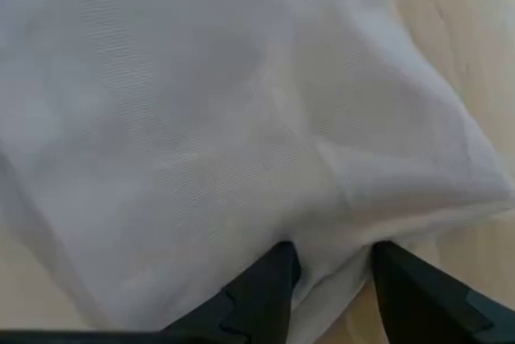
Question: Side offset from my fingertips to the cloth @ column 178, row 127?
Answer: It comes to 4.9cm left.

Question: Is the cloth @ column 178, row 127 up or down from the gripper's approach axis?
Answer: You'd move up.

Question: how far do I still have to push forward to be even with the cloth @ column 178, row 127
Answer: Still 1.9cm.

